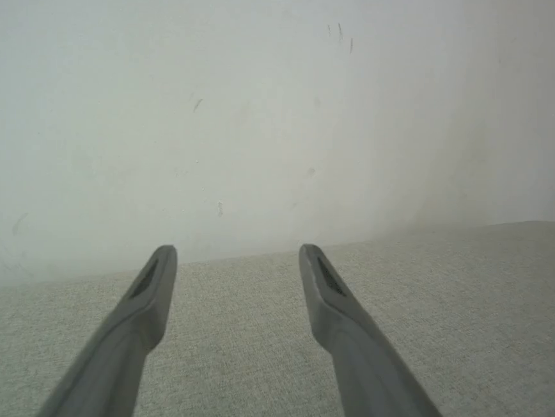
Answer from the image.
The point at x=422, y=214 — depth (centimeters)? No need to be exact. 56 cm
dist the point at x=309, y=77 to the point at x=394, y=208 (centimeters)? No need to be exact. 26 cm
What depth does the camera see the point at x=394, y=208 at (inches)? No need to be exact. 21 in
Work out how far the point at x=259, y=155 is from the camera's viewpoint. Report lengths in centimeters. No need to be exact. 40 cm
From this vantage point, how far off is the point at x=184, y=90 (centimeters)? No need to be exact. 33 cm
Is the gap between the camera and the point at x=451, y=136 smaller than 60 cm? yep
